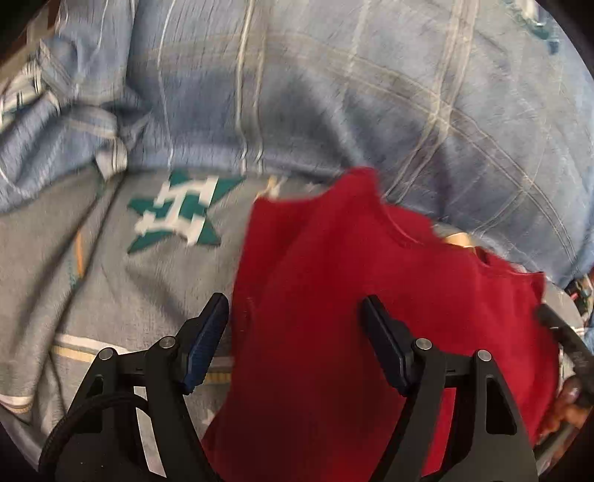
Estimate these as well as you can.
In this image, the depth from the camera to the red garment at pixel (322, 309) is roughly 0.107m.
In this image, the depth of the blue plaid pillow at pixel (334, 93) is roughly 0.132m.
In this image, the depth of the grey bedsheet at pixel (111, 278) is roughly 0.122m.
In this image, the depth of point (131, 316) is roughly 0.105m.
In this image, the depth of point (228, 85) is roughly 0.134m.
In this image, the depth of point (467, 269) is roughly 0.125m.
